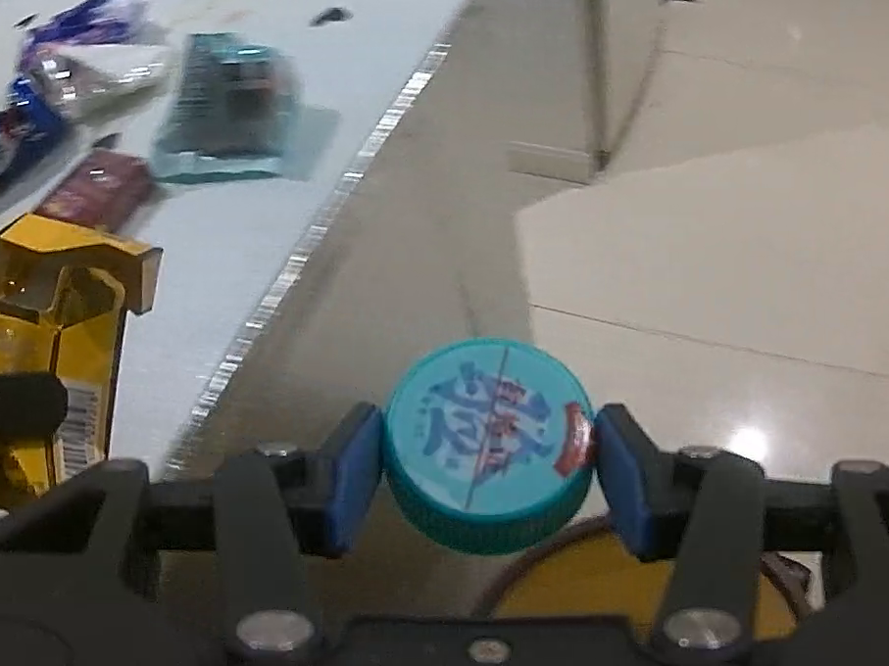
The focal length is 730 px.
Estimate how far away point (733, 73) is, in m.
1.565
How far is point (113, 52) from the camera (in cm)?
47.8
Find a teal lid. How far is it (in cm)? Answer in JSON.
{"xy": [487, 434], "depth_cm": 12.7}
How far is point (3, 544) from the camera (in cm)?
6.4
